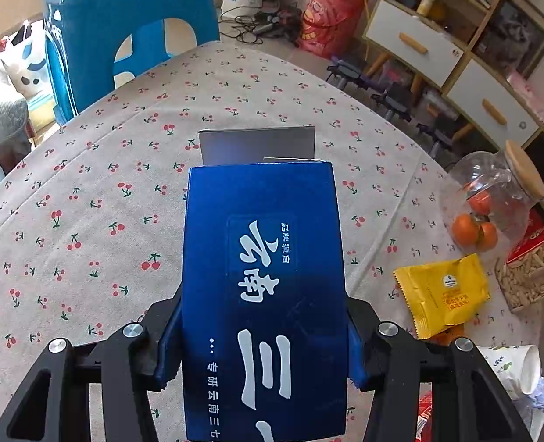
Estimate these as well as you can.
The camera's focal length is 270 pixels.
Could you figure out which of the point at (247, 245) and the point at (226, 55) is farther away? point at (226, 55)
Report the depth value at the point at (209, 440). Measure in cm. 6.9
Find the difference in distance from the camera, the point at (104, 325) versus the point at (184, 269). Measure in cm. 7.8
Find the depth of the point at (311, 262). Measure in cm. 9.1
